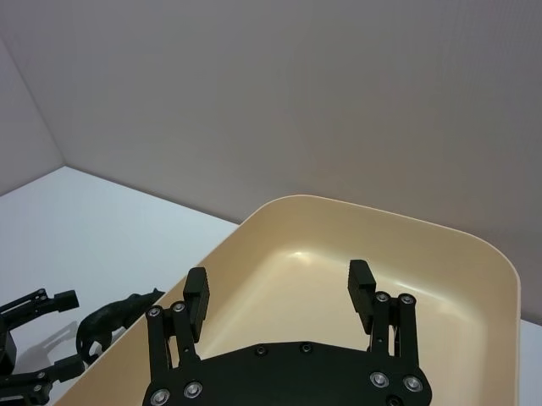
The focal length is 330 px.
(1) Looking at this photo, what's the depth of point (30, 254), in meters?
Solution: About 0.489 m.
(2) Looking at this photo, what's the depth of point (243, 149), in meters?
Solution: About 0.394 m.
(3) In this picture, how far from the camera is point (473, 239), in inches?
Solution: About 11.0 in.
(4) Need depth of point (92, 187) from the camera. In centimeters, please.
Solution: About 62.0 cm.
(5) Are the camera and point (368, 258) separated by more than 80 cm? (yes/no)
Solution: No.
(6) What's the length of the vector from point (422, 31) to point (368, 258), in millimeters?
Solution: About 221 mm.
